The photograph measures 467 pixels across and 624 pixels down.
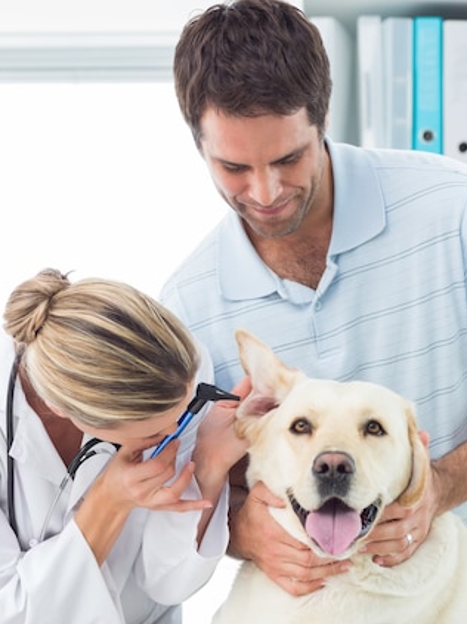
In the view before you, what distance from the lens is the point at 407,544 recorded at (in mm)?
1607

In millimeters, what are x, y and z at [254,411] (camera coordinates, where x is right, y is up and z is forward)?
(30, -142, 1727)

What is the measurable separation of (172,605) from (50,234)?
1632 mm

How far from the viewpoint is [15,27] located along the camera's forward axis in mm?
2984

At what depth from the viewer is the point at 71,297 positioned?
1535 mm

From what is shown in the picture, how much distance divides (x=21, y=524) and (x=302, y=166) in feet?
2.10

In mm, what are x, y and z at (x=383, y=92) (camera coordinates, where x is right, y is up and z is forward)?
(350, 512, 2842)

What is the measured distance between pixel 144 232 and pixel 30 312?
1755 mm

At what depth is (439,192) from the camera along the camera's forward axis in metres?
1.87

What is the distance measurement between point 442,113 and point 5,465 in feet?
5.16

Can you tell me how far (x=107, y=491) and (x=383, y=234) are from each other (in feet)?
1.97

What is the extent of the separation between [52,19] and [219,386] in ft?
4.78

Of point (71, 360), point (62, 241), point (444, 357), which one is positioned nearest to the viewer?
point (71, 360)

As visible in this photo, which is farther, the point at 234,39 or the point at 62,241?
the point at 62,241

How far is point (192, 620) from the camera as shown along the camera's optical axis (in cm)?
304

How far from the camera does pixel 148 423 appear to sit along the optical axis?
1518 millimetres

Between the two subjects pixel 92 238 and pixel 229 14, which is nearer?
pixel 229 14

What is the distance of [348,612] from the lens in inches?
61.5

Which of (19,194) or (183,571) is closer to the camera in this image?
(183,571)

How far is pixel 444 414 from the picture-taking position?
6.06 ft

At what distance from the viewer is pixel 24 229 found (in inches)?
131

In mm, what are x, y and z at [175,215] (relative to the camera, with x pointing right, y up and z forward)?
(-158, 262, 3289)

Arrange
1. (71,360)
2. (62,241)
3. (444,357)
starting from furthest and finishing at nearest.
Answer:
(62,241) → (444,357) → (71,360)
